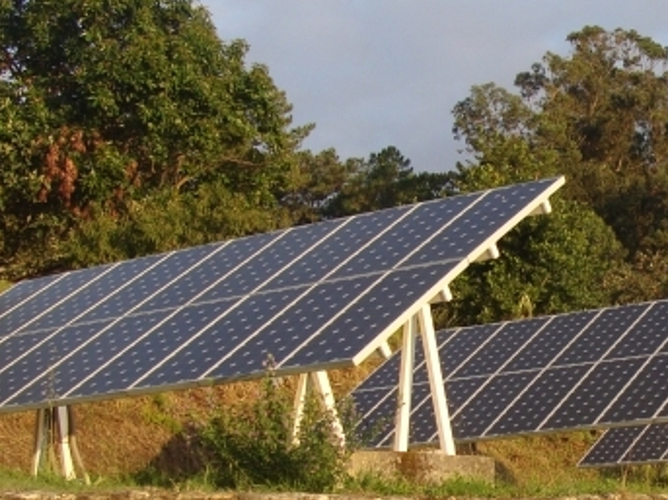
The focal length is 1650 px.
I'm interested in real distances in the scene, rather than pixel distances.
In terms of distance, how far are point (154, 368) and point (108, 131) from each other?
721 inches

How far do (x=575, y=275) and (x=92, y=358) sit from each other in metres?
19.0

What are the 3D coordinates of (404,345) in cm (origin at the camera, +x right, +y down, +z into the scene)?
(51, 69, 1198)

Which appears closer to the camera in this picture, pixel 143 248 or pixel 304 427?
pixel 304 427

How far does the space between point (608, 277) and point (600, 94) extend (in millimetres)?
14127

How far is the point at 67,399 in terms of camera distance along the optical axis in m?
12.9

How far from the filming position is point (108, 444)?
71.0ft

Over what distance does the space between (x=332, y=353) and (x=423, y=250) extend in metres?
1.98

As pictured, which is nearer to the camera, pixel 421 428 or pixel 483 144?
pixel 421 428

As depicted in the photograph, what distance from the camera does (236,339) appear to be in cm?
1214

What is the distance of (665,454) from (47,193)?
456 inches

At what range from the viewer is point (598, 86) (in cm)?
5073

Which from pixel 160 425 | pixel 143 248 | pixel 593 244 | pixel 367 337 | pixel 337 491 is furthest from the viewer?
pixel 593 244

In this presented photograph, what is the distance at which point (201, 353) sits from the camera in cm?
1217

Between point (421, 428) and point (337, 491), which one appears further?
point (421, 428)

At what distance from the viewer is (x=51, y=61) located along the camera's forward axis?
30.5m

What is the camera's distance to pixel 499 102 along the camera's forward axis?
50.7m

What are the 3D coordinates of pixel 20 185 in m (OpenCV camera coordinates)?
(-5.10, -1.03, 28.96)

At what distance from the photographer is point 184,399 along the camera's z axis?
2358 cm

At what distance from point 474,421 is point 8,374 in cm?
676

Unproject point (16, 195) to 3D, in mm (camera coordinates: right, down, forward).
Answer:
(-5225, -880, 29274)

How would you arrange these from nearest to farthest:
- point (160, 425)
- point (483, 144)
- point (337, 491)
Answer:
point (337, 491), point (160, 425), point (483, 144)

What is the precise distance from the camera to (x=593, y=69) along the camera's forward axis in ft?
167
